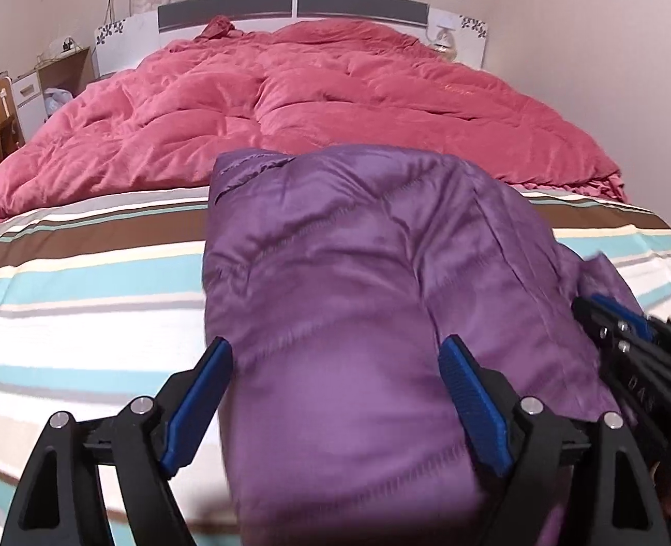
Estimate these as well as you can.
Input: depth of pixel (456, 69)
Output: Approximately 99.8cm
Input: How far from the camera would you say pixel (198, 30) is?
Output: Approximately 145.5cm
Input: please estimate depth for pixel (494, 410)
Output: Approximately 7.0cm
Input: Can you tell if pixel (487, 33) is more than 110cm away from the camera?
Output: Yes
